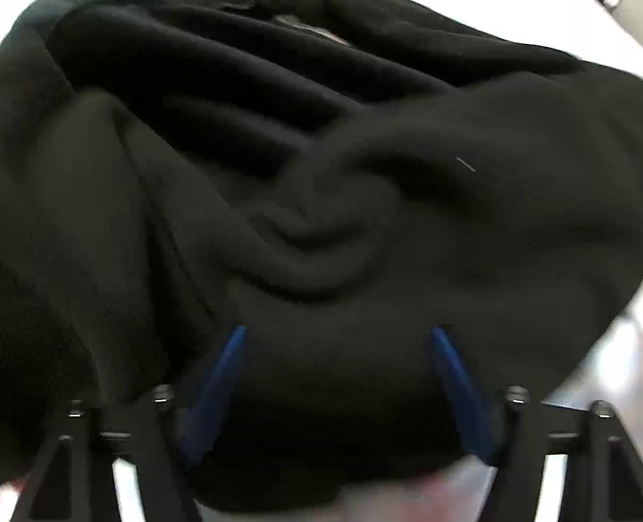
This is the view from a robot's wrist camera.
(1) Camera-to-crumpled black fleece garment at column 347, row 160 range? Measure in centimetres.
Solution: 11.9
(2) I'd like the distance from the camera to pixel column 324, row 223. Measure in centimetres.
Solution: 11.3
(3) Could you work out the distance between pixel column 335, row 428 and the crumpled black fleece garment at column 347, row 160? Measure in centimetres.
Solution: 9.8
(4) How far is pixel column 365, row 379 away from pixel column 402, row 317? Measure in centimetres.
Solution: 2.5
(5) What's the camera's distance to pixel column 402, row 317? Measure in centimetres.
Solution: 10.8
